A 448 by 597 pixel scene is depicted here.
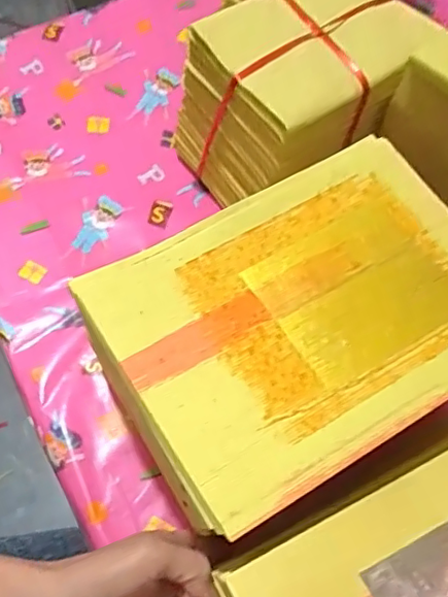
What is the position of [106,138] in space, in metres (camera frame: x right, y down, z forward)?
(-0.114, -0.152, 0.598)

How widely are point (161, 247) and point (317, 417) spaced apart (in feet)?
0.45

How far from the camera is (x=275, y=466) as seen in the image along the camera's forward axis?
12.15 inches

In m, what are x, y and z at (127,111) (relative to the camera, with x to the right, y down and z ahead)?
(-0.096, -0.180, 0.612)

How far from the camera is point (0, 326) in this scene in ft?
1.65

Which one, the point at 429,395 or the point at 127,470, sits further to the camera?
the point at 127,470

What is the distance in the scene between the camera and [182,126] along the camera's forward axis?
0.56 meters

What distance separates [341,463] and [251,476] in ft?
0.16

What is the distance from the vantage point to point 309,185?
40.0 cm

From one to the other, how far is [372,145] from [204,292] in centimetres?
15.5

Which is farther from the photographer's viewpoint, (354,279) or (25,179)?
(25,179)

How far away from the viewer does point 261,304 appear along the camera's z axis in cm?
35.4

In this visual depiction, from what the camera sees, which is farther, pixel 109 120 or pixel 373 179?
pixel 109 120

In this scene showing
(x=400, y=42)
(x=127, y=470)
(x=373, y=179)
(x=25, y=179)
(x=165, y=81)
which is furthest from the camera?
(x=165, y=81)

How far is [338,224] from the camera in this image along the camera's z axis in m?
0.39

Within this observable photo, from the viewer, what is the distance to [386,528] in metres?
0.32

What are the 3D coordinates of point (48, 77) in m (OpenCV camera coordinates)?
(-0.176, -0.219, 0.625)

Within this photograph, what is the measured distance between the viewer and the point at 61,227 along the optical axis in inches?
21.57

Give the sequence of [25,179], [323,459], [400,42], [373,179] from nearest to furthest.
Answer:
[323,459]
[373,179]
[400,42]
[25,179]

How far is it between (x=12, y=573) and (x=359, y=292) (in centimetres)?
25.3

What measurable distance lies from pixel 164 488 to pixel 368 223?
239 millimetres

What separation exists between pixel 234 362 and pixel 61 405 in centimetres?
19.5

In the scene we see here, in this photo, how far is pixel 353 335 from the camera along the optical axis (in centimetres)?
35.1
